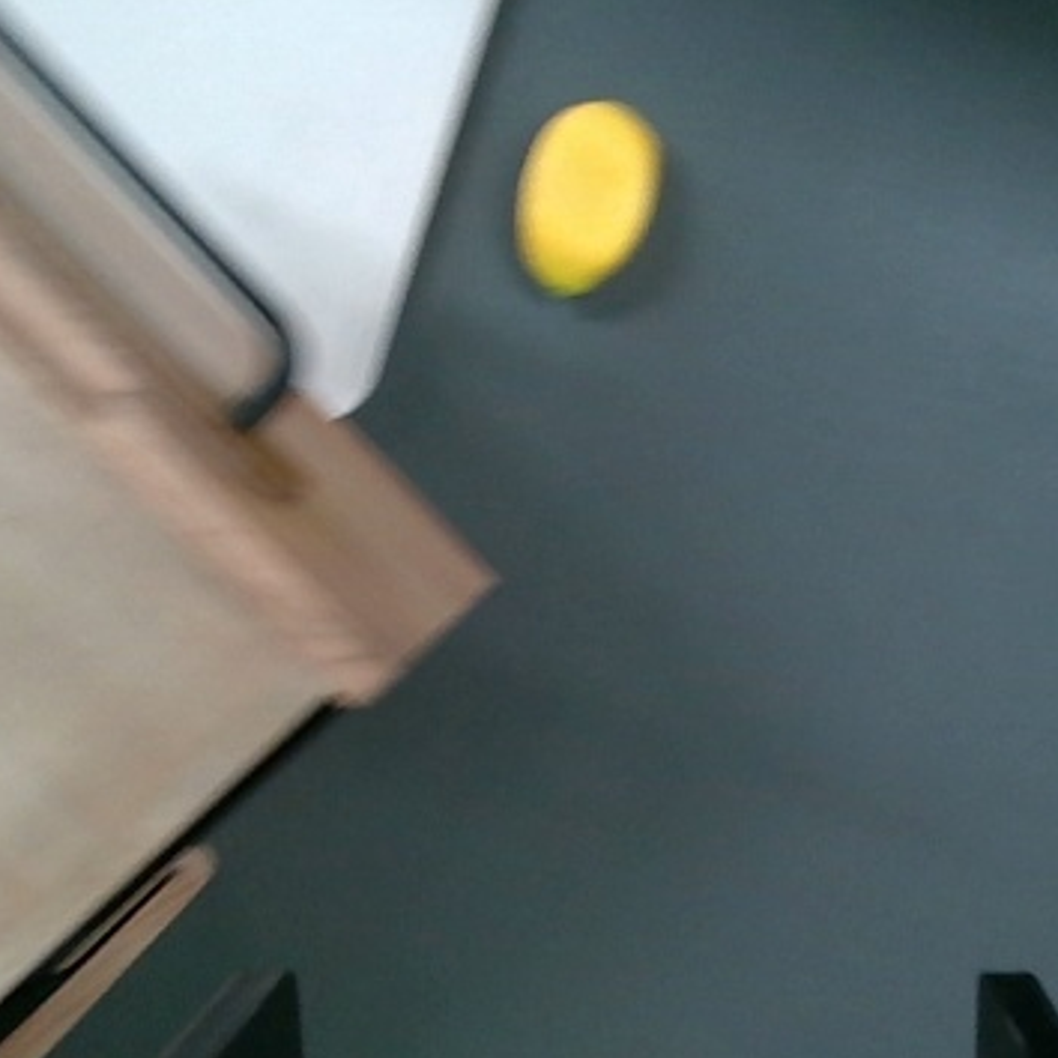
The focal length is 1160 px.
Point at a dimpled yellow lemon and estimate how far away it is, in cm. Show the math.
Location: (596, 165)
Edge pixels: (570, 298), (603, 103)
Size in pixels = √((603 - 570)² + (298 - 103)²) = 198 px
Actual size ≈ 8.4 cm
Depth = focal length · actual size / size in pixels = 1160 · 8.4 / 198 = 49.2 cm
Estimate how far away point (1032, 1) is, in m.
0.521
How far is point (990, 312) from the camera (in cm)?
55.2
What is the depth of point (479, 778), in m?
0.608
